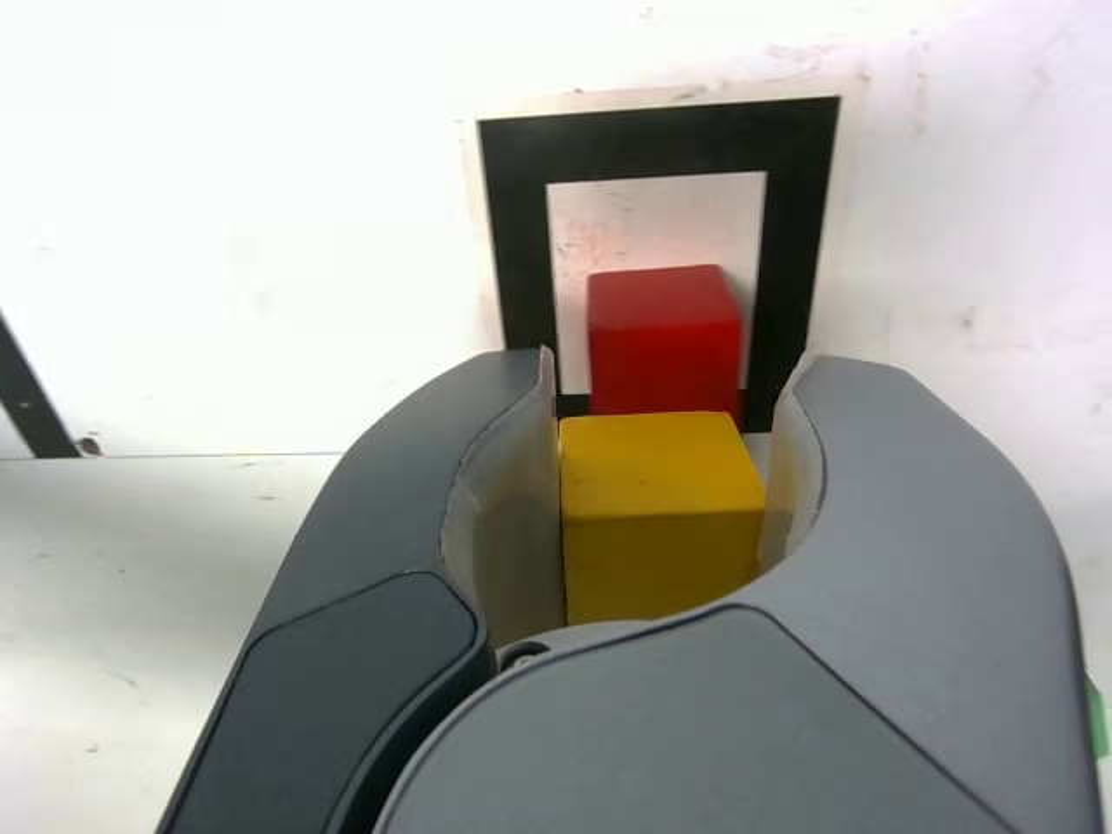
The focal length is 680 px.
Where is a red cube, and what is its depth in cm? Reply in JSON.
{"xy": [662, 325], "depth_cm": 17.5}
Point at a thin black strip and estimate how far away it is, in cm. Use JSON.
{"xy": [25, 400], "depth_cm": 24.7}
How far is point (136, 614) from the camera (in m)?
0.309
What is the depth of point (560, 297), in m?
0.213
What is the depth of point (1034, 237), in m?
0.195
